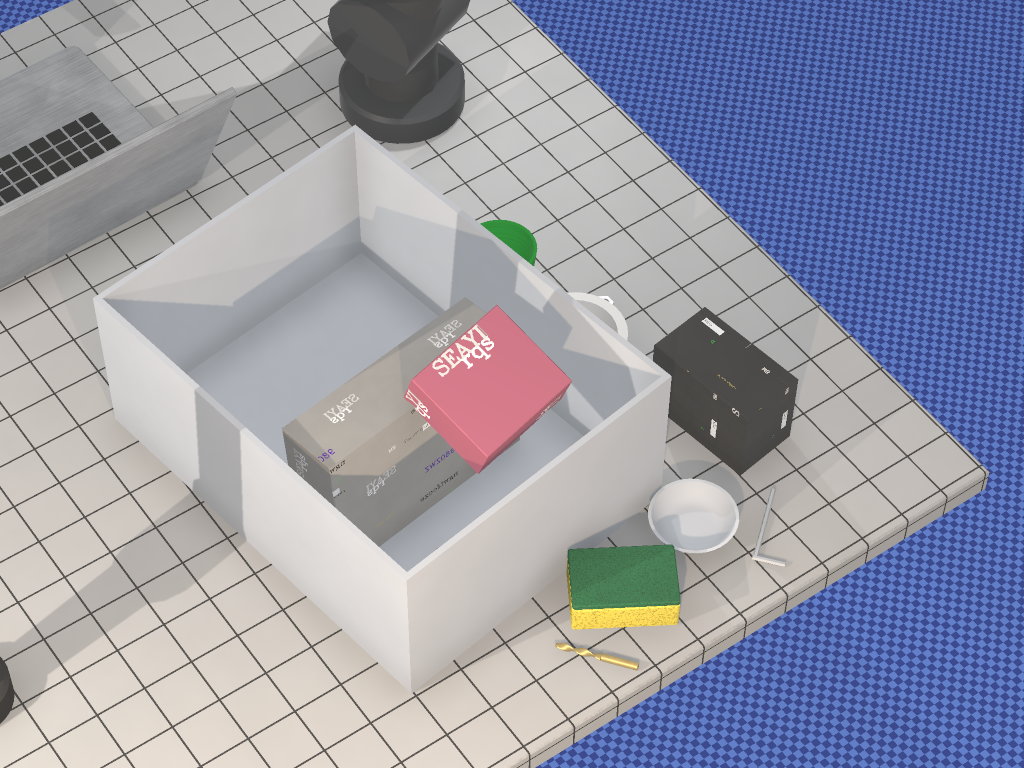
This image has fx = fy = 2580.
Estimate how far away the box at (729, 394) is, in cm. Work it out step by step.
Real size: about 14.5 cm
Opposite edges: (661, 340), (784, 439)
Size in the image = sqrt((784 - 661)^2 + (439 - 340)^2) = 158 px
Distance from the camera = focal length * real size / size in the image = 2580 * 14.5 / 158 = 236.8 cm
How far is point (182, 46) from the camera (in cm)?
264.5
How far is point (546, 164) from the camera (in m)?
2.547
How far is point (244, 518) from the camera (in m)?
2.238
